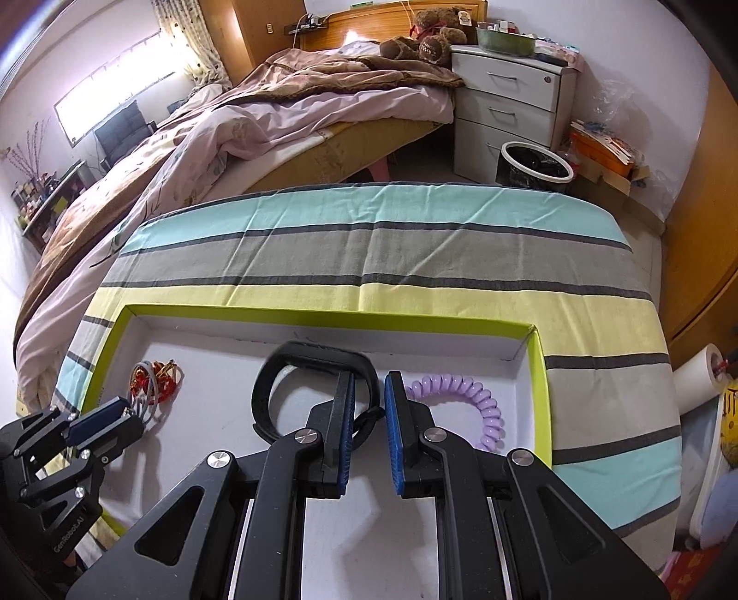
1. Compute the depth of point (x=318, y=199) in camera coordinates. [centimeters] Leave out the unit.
23.4
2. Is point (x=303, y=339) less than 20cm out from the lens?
yes
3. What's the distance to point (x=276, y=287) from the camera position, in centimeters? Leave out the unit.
19.1
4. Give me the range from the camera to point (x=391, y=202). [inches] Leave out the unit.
8.5
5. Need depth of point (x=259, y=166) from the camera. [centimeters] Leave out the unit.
59.1
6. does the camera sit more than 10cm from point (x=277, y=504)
no
